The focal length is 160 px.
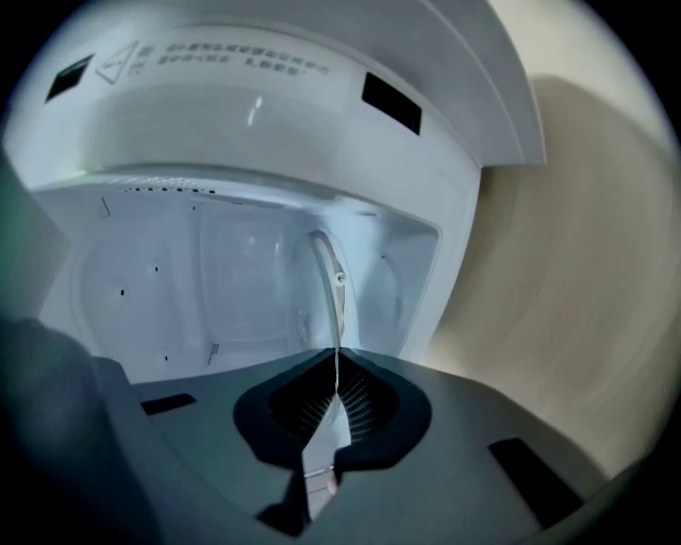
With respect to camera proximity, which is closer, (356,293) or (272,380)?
(272,380)

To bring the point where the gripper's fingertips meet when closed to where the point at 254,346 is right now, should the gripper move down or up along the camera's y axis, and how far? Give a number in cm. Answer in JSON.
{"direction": "down", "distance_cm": 10.9}

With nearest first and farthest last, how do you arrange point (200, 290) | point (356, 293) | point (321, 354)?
point (321, 354), point (356, 293), point (200, 290)

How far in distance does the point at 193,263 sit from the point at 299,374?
0.860 ft

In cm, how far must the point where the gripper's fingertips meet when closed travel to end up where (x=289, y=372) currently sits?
3.7

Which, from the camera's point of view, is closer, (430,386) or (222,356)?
(430,386)

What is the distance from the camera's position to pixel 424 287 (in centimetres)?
7.6

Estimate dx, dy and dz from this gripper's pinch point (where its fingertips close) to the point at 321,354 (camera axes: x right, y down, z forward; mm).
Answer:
(-3, 2, -10)

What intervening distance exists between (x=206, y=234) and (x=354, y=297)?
0.266m

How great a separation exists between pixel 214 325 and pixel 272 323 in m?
0.124

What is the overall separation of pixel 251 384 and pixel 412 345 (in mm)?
91

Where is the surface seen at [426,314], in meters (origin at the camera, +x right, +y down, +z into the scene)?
(0.051, 0.026, 0.083)

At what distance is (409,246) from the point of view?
0.083 metres

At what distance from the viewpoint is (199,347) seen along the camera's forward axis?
0.222 m

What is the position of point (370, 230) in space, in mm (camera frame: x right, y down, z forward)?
(24, -29, 114)

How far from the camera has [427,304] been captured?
0.265 feet

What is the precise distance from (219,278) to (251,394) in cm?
27.3

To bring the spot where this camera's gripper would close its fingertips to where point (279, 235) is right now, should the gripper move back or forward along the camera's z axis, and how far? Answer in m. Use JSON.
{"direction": "forward", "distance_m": 0.155}

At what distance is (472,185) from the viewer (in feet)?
0.210

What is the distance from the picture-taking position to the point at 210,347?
253 millimetres

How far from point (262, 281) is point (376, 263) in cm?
23.5

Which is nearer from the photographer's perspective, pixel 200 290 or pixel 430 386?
pixel 430 386

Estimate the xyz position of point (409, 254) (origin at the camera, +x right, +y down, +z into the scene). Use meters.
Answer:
(0.039, -0.008, 0.084)

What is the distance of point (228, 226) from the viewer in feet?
0.771

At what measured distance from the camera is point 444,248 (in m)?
0.072

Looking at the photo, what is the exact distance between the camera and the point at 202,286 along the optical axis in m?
0.243

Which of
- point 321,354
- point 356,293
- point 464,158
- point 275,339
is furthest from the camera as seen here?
point 275,339
